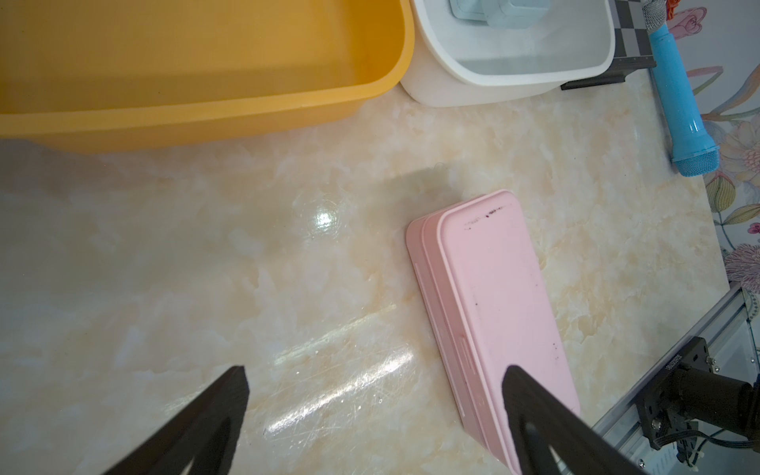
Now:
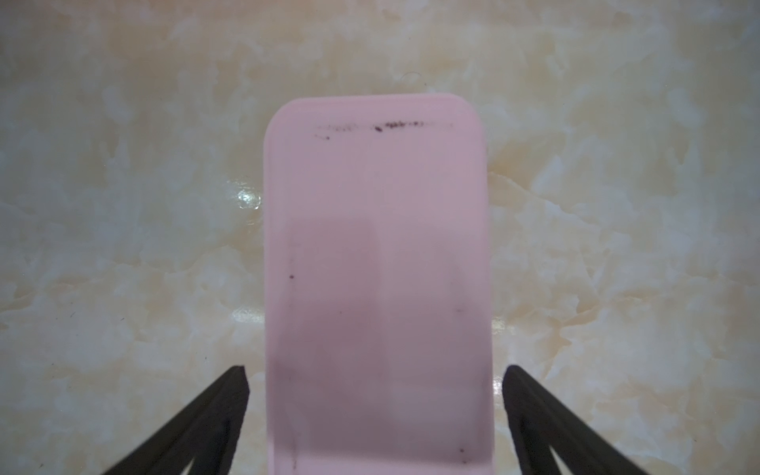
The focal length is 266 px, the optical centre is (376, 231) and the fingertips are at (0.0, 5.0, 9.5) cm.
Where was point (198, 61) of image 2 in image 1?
[306, 189]
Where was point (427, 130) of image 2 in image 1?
[504, 209]
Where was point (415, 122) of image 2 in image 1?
[499, 208]
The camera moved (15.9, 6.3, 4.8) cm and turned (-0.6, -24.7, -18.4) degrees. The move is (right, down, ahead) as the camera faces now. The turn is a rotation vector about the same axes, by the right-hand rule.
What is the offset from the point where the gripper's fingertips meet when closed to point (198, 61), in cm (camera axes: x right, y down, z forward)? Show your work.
Match in image 1: (306, 189)
Lens distortion: small
Corrected for the turn = (306, 189) rotated by (0.6, 24.7, 18.4) degrees = (438, 185)
Shift in x = 438 - 198 = 240 px
Pixels from centre = 438 - 376 = 62 px
Depth = (focal length * move right - pixels from centre * move ahead) / shift = (266 * 15.9 - 62 * 4.8) / 240 = (4229.4 - 297.6) / 240 = 3931.8 / 240 = 16.4 cm
Right of the camera ≈ -11.0 cm
Down from the camera ≈ -9.8 cm
From the fingertips = (right, down, depth) - fingertips = (-11.0, -9.8, 16.4) - (0.0, 5.0, 9.5) = (-11.0, -14.8, 6.9) cm
If I closed now, would that point be between the fingertips? no
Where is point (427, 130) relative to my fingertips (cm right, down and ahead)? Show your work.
Match in image 1: (504, 209)
Lens distortion: small
Corrected for the turn = (504, 209) rotated by (0.6, 24.7, 18.4) degrees = (697, 279)
Shift in x = 697 - 427 = 270 px
Pixels from centre = 697 - 376 = 321 px
Depth = (focal length * move right - pixels from centre * move ahead) / shift = (266 * 15.9 - 321 * 4.8) / 270 = (4229.4 - 1540.8) / 270 = 2688.6 / 270 = 10.0 cm
Right of the camera ≈ 1.9 cm
Down from the camera ≈ -3.6 cm
From the fingertips = (right, down, depth) - fingertips = (1.9, -3.6, 10.0) - (0.0, 5.0, 9.5) = (1.9, -8.6, 0.5) cm
If I closed now, would that point be between the fingertips? no
